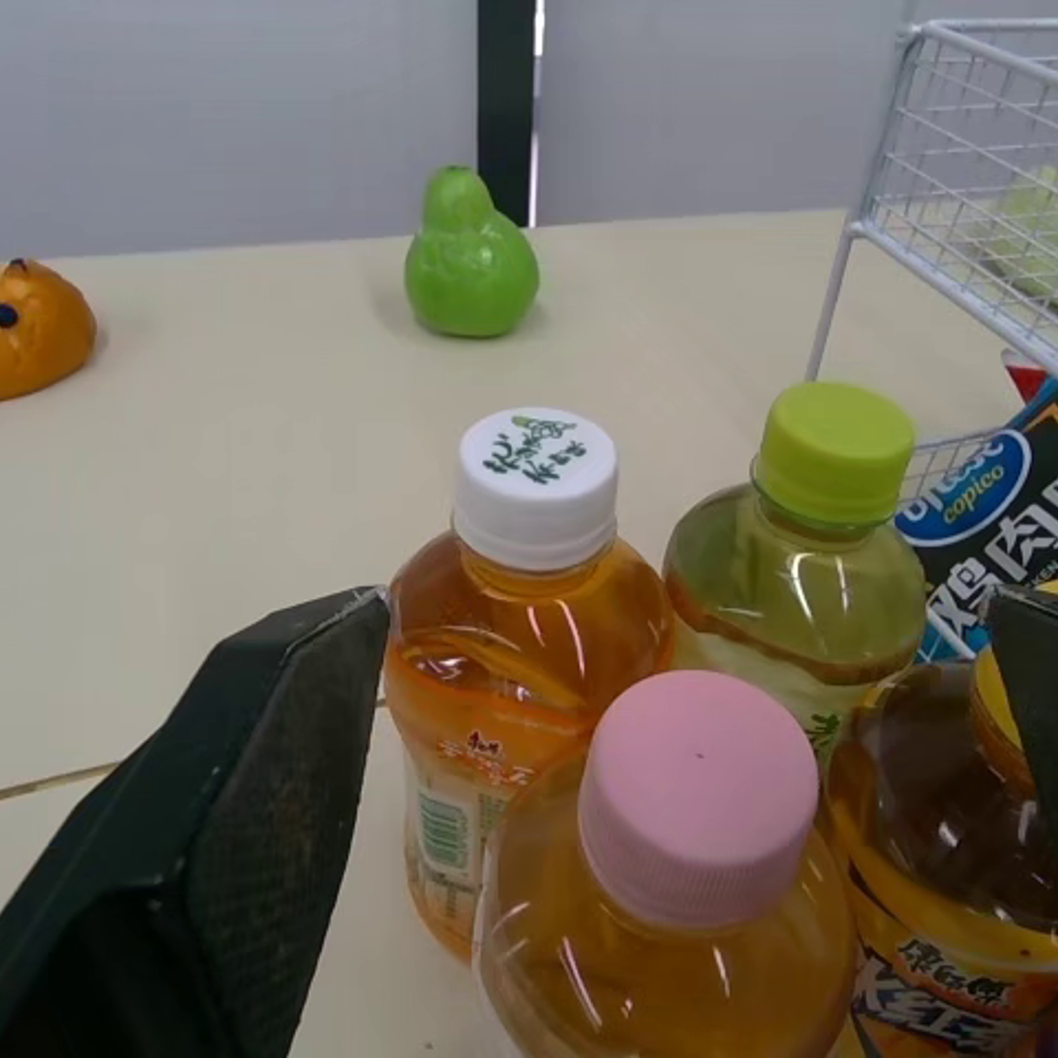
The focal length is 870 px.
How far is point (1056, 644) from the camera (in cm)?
8.8
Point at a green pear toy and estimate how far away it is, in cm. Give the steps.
Pixel: (472, 270)
Edges: (454, 334), (492, 203)
Size in pixels = √((492 − 454)² + (334 − 203)²) = 136 px
Actual size ≈ 7.4 cm
Distance = focal length × actual size / size in pixels = 870 × 7.4 / 136 = 47.3 cm
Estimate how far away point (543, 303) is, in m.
0.54
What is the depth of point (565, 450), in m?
0.16
